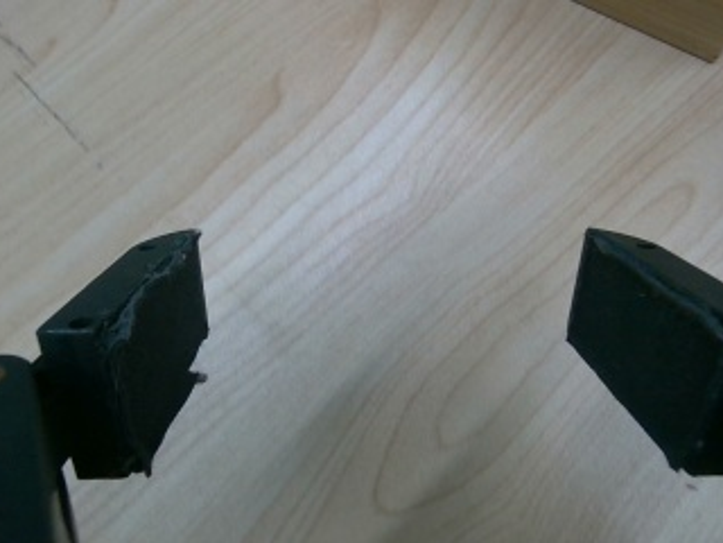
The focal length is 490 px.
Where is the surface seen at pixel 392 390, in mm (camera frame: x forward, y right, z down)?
(130, 8, 31)

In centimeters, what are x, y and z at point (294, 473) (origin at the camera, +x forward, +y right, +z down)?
(12.4, -1.7, 5.1)

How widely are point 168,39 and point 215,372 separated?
0.14 m

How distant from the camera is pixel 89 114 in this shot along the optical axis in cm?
18.5

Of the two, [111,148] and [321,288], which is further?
[111,148]

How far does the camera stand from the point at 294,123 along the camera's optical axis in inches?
6.71

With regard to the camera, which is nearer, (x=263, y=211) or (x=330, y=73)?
(x=263, y=211)

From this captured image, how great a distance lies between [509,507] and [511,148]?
0.10 metres

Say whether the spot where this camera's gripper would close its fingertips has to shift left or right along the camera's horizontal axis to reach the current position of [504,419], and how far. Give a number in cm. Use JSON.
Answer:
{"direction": "right", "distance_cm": 2.8}

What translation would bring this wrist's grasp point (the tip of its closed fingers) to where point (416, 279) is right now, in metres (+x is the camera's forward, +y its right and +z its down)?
(0.030, 0.008, 0.000)

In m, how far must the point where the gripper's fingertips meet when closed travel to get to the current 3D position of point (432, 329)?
0.03

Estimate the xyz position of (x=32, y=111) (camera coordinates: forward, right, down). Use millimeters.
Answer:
(189, -129, -63)

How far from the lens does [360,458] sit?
124 mm

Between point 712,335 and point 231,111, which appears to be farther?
point 231,111

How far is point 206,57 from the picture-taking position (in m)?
0.19

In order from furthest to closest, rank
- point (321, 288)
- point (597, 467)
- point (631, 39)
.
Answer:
point (631, 39) → point (321, 288) → point (597, 467)

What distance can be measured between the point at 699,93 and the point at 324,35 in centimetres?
13.0

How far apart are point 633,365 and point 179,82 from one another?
0.18 meters

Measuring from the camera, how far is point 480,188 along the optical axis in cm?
15.1

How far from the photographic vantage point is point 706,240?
0.14m

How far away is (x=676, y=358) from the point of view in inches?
2.86

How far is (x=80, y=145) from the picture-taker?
179 millimetres

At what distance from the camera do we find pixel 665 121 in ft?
0.50

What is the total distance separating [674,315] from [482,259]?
0.232ft

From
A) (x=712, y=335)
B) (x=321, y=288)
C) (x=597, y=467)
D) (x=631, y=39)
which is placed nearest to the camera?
(x=712, y=335)

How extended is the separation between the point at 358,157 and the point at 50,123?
12.3 cm

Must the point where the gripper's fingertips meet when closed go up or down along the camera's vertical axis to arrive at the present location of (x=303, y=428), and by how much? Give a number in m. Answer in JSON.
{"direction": "down", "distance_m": 0.039}
